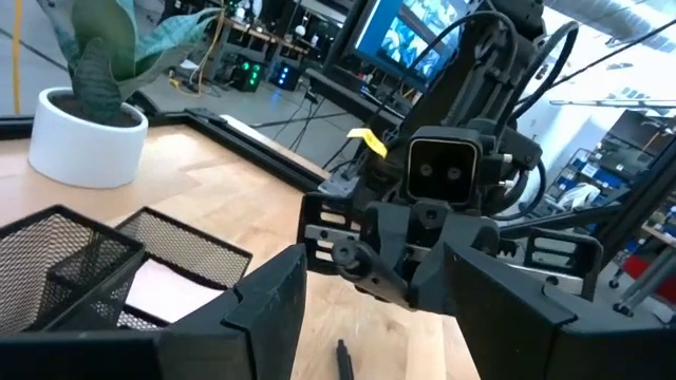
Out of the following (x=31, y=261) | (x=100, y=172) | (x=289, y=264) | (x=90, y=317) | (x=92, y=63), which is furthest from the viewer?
(x=100, y=172)

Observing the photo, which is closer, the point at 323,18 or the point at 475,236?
the point at 475,236

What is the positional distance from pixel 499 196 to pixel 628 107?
516.2 centimetres

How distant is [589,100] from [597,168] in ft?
2.808

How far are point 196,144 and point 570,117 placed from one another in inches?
198.71

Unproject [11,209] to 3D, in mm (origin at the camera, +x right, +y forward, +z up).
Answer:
(-282, 290, -13)

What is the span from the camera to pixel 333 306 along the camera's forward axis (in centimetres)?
37.8

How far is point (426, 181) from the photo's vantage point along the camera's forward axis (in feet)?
0.785

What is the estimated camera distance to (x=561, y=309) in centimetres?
6.2

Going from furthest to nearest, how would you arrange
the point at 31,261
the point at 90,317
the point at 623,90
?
the point at 623,90 > the point at 31,261 > the point at 90,317

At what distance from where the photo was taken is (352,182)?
28.26 inches

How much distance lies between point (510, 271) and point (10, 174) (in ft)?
1.415

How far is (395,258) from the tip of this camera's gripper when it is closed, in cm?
7.1

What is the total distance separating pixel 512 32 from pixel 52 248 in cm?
39.5

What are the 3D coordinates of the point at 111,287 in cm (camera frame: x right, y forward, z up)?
(-11.0, 16.3, -4.5)

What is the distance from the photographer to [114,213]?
1.129 feet

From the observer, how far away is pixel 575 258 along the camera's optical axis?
19.5 centimetres

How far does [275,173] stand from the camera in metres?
0.622

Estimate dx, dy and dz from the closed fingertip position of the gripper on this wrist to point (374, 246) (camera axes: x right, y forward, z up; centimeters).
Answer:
(0.9, 8.9, -1.1)

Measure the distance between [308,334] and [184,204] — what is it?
0.221 m

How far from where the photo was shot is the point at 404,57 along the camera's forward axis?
125.8 centimetres

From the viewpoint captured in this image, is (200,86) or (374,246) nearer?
(374,246)

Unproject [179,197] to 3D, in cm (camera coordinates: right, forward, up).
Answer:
(-20.0, 42.2, -0.5)

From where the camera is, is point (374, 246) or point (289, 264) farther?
point (374, 246)

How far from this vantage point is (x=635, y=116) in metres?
4.067

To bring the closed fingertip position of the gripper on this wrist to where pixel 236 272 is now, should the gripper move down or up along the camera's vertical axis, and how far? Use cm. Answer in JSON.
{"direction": "down", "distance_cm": 5.1}

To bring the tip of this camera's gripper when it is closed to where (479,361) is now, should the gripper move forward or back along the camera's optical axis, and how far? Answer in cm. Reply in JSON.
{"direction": "back", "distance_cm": 2.6}
